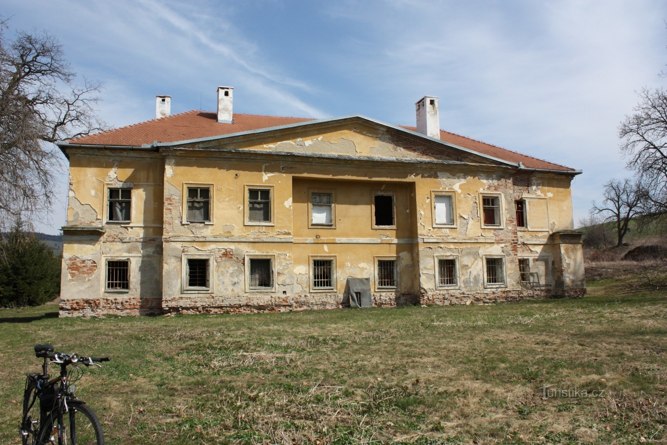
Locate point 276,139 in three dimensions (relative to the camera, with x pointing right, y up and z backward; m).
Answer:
(-2.11, 3.08, -17.75)

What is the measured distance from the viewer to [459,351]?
29.0ft

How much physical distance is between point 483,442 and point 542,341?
538cm

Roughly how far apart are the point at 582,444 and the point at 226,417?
3.82m

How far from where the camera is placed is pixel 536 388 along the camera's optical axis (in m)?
6.45

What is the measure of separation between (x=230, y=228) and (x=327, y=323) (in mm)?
5832

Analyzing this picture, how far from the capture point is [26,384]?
14.9ft

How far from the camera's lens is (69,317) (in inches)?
626

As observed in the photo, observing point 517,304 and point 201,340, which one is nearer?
point 201,340

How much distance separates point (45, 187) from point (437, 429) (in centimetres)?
1207

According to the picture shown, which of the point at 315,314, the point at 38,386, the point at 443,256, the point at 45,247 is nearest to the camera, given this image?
the point at 38,386

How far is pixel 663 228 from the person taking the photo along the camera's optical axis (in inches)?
1008

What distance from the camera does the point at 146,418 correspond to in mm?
5582

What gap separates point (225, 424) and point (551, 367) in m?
5.11

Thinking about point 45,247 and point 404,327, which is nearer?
point 404,327

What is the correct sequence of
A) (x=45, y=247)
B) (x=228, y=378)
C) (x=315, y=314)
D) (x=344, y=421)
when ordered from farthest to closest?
(x=45, y=247) → (x=315, y=314) → (x=228, y=378) → (x=344, y=421)

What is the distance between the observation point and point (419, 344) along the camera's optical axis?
959cm

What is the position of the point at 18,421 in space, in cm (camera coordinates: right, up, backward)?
(-365, -230, -552)

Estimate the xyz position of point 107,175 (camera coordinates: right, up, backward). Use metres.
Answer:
(-8.01, 1.67, -16.89)

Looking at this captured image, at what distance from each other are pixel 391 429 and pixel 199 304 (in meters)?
12.5

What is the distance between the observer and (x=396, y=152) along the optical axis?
62.5 ft

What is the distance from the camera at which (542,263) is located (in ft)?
68.6
